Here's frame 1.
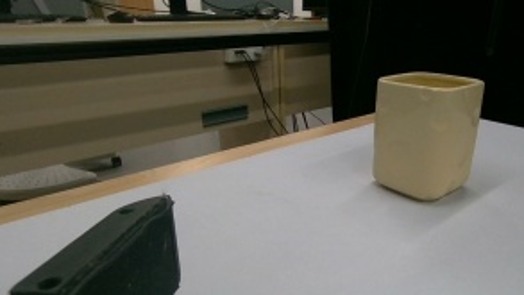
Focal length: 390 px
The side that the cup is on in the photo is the right.
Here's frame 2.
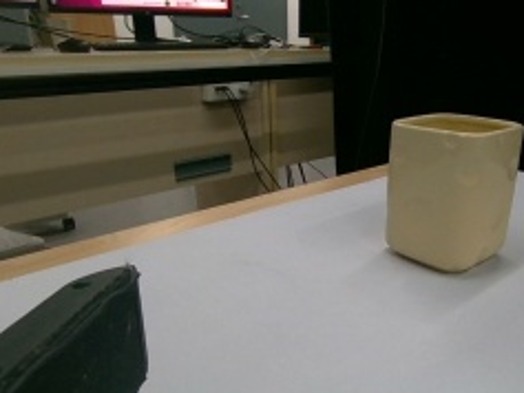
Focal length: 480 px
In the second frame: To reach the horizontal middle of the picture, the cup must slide left.
